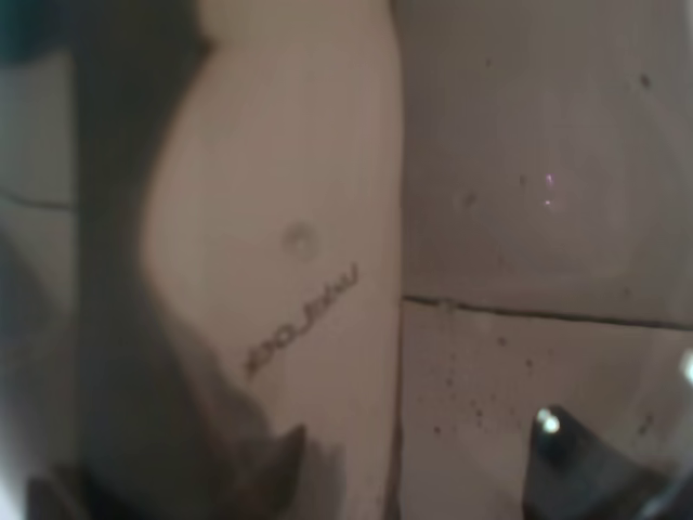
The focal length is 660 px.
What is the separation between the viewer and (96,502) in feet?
0.296

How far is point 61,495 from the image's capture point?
0.090 metres
